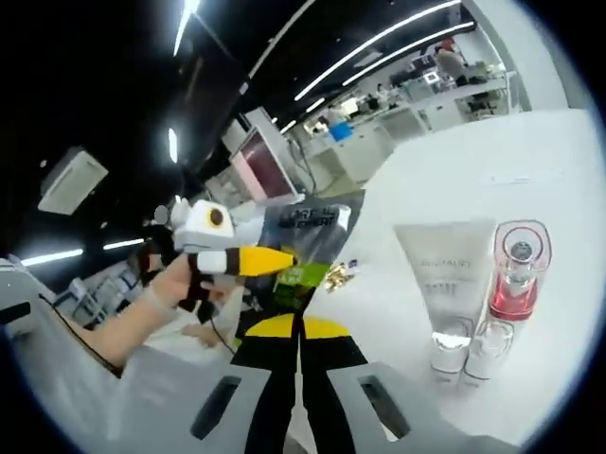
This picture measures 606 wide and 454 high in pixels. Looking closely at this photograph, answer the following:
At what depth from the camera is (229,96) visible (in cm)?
37.5

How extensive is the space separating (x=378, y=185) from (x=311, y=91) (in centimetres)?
466.8

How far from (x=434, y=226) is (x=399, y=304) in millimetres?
217

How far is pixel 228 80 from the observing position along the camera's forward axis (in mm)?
340

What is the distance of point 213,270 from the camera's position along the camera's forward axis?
182 millimetres

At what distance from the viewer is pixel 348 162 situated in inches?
108.65

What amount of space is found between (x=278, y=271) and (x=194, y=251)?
109 millimetres

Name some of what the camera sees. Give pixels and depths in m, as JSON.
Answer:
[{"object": "white tube", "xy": [445, 275], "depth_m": 0.092}]

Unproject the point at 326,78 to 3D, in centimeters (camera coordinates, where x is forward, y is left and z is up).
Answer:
(378.9, -62.5, 355.4)

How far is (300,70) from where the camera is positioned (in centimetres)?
342.1

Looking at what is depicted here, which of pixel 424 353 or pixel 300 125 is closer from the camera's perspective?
pixel 424 353

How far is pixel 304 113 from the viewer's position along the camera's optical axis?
14.353ft

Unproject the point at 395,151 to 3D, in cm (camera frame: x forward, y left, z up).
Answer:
(85.5, -46.7, 37.4)

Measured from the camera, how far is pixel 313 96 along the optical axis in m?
4.15

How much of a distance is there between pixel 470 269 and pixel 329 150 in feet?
11.10

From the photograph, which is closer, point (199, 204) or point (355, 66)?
point (199, 204)

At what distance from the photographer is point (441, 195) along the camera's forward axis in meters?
0.39

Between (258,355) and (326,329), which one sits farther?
(326,329)
